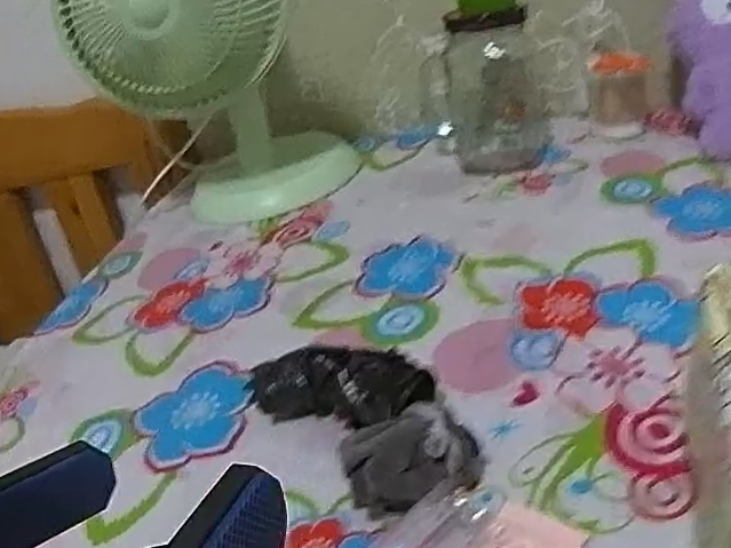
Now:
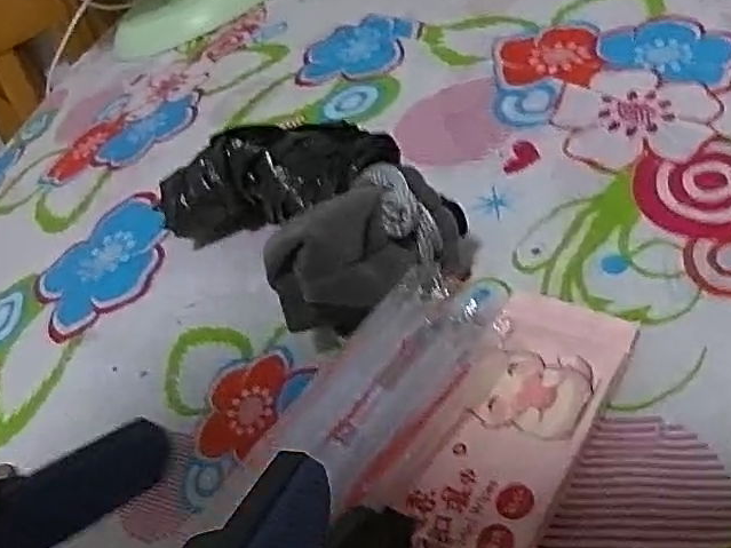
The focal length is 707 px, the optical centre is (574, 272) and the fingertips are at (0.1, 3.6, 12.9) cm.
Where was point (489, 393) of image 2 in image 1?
out of view
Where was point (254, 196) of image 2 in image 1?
[327, 398]
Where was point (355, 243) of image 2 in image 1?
[405, 458]
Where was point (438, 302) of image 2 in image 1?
[458, 506]
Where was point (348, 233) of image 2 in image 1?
[401, 451]
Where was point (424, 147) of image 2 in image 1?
[454, 374]
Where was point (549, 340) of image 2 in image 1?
[528, 537]
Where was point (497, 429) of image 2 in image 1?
out of view
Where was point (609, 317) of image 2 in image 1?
[570, 525]
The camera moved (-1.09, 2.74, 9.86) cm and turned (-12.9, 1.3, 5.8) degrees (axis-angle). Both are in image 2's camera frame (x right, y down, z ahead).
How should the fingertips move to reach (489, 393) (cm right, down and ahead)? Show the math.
Same point in image 1: out of view, so can't triangulate
Estimated depth: about 17.5 cm
Right of the camera = (x - centre x) * depth / focal length = (489 - 574) * 17.5 / 707 = -2.1 cm
Down from the camera = (y - centre y) * depth / focal length = (393 - 272) * 17.5 / 707 = 3.0 cm
Offset = (right, down, depth) - fingertips = (-2.1, 3.0, 17.5) - (0.1, 3.6, 12.9) = (-2.2, -0.6, 4.6) cm
Between the fingers? no
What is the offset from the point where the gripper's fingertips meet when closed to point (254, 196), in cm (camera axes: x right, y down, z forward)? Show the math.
Same point in image 1: (327, 398)
Lens distortion: too large to triangulate
Estimated depth: about 24.0 cm
Right of the camera: about -11.7 cm
Down from the camera: about -2.8 cm
Offset = (right, down, depth) - fingertips = (-11.7, -2.8, 24.0) - (0.1, 3.6, 12.9) = (-11.8, -6.4, 11.1) cm
Between the fingers? no
